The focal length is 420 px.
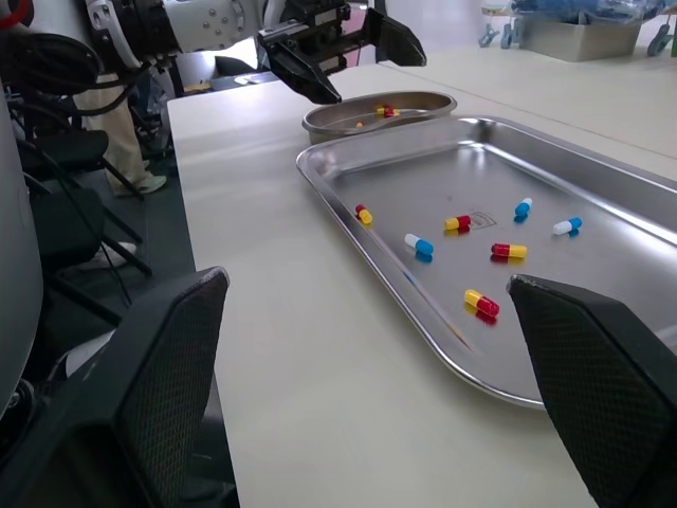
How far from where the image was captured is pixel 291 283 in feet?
0.85

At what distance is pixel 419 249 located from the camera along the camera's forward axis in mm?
265

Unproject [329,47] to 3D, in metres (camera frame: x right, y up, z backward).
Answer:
(-0.007, 0.165, -0.326)

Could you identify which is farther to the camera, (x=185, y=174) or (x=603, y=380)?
(x=185, y=174)

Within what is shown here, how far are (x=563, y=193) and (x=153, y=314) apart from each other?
0.32 metres

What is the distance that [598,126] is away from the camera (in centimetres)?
42.6

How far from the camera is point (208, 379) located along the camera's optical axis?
0.09 metres

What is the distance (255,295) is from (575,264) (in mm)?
193

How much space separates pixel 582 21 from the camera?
616 millimetres

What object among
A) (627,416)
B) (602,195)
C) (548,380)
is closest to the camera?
(627,416)

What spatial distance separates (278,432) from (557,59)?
2.477 ft

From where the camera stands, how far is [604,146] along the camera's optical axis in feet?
1.26

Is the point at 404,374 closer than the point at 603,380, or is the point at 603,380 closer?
the point at 603,380

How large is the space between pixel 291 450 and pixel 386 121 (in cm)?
34.1

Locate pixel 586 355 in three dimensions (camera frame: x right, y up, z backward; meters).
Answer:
(0.044, -0.018, -0.073)

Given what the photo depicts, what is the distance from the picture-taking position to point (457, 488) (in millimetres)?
146

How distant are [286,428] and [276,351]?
0.04m

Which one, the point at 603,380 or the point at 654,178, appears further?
the point at 654,178

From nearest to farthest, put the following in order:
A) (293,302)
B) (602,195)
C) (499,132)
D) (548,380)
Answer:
(548,380) → (293,302) → (602,195) → (499,132)

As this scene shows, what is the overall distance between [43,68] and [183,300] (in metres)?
0.34

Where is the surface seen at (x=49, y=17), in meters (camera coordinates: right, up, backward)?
(-0.214, 0.175, -0.302)

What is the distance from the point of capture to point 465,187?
0.34 m

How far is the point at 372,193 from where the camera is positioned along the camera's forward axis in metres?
0.34
